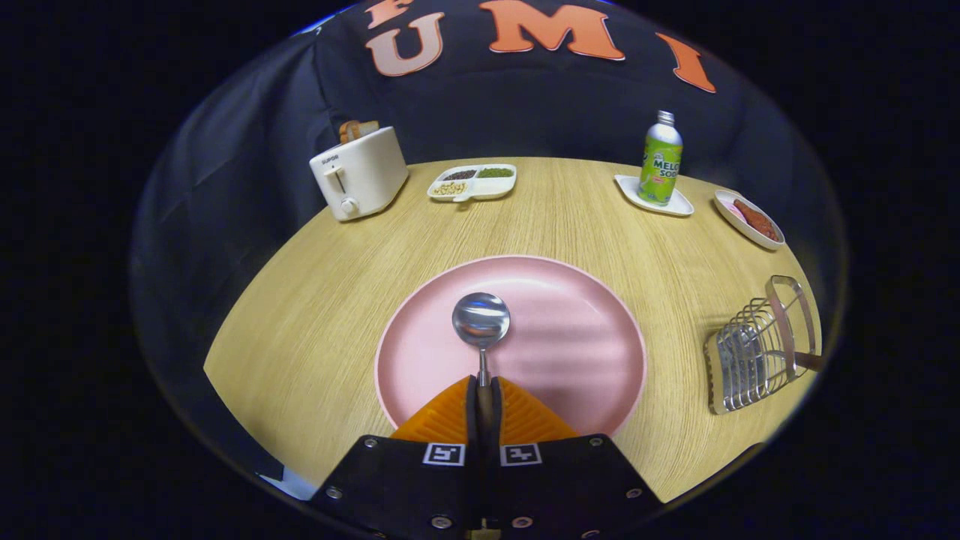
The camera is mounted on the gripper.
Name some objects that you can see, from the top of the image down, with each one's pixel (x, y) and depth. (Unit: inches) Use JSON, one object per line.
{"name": "bread slice", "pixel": [352, 130], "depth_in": 12.3}
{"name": "green bottle", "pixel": [663, 148], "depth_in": 9.1}
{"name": "white toaster", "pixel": [361, 177], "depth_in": 12.8}
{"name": "white divided dish", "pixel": [479, 189], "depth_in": 14.9}
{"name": "white divided dish", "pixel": [678, 205], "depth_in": 12.2}
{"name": "pink plate", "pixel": [570, 341], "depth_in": 7.0}

